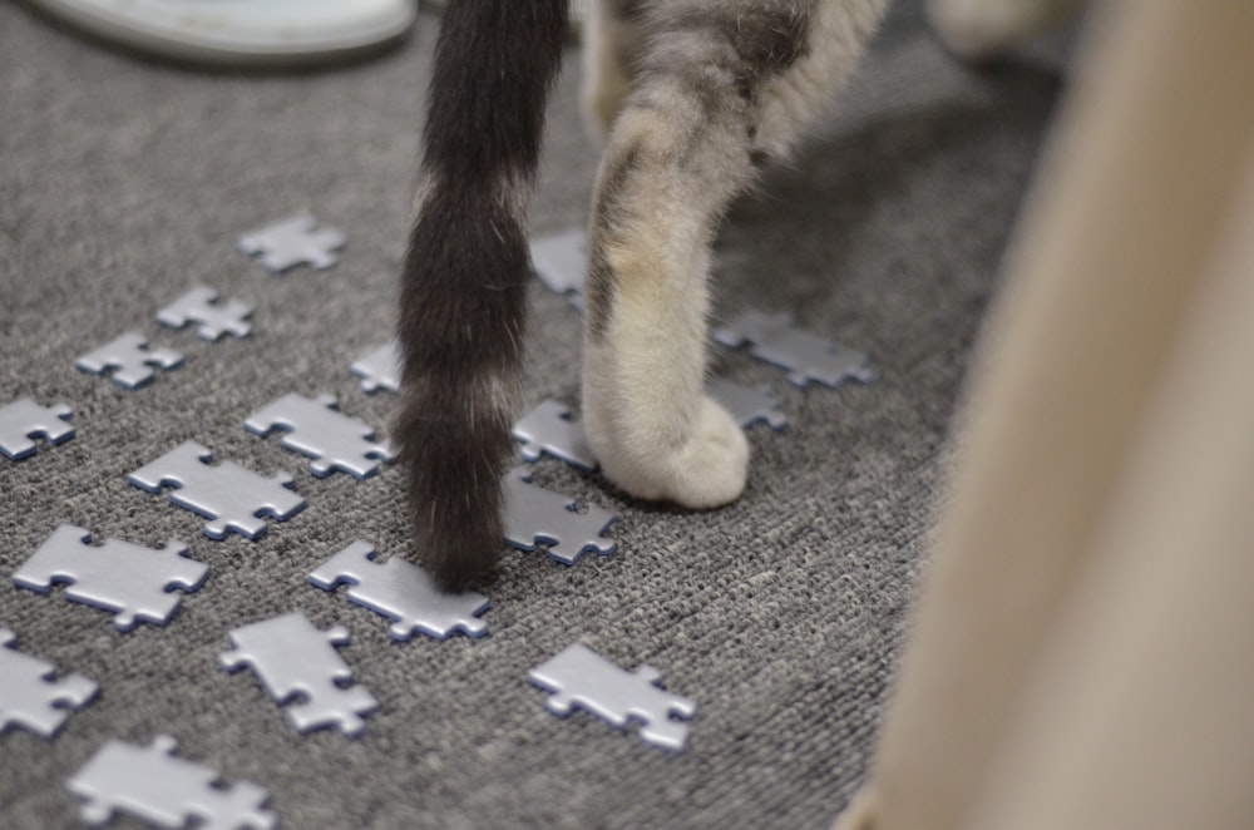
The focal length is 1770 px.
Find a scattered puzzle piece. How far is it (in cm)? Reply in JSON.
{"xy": [113, 574], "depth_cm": 32.9}
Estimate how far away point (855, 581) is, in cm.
35.1
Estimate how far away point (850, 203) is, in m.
0.471
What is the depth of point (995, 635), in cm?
25.6
